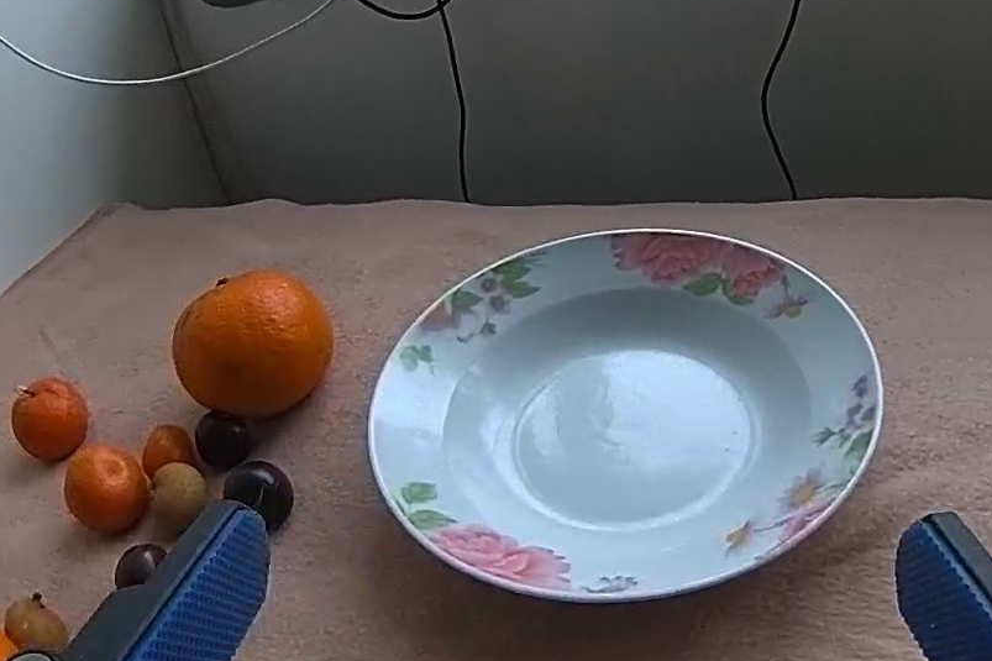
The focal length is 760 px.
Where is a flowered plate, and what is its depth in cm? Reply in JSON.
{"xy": [623, 412], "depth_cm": 28.3}
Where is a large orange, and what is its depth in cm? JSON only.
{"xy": [252, 345], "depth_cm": 28.1}
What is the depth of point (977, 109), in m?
0.46
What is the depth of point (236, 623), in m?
0.09
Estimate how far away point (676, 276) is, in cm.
31.4
